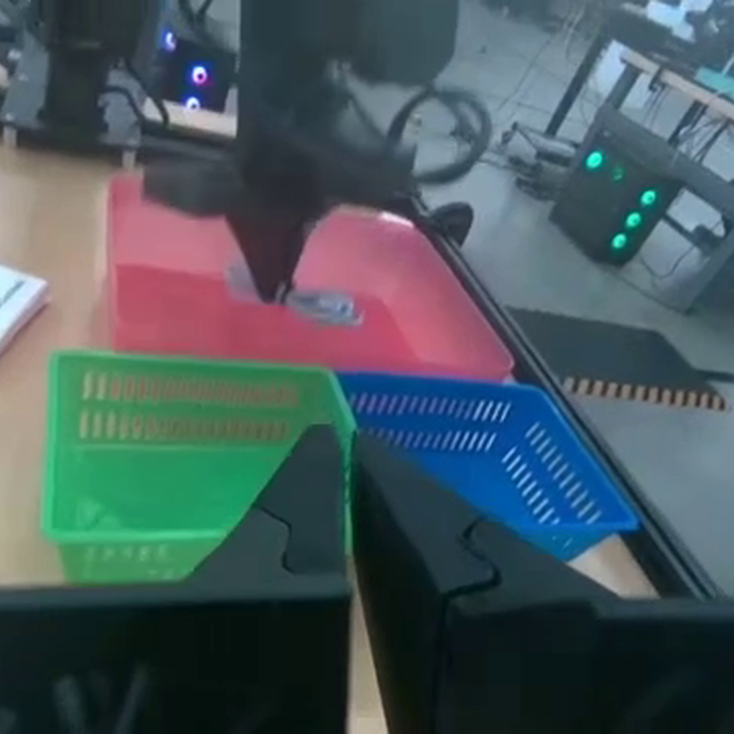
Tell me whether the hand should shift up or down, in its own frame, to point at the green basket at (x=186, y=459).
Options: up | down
down
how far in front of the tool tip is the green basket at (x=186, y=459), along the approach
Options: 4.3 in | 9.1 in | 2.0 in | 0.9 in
9.1 in
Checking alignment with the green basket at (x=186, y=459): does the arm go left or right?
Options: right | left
left
